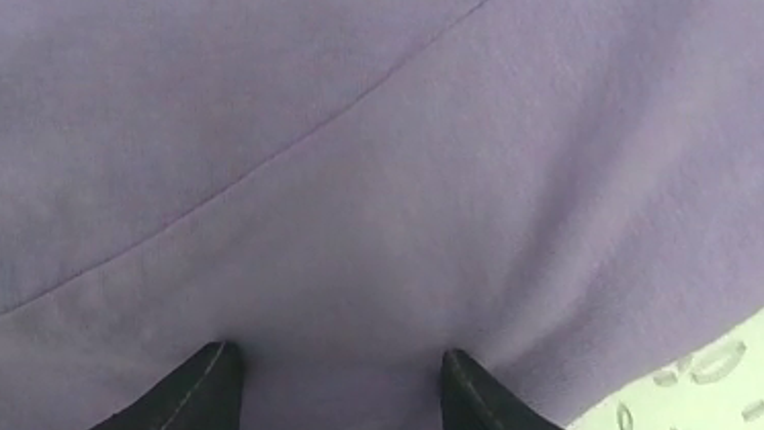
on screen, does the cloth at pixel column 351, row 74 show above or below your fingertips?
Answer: Above.
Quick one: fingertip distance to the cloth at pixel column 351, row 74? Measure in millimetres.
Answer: 53 millimetres.
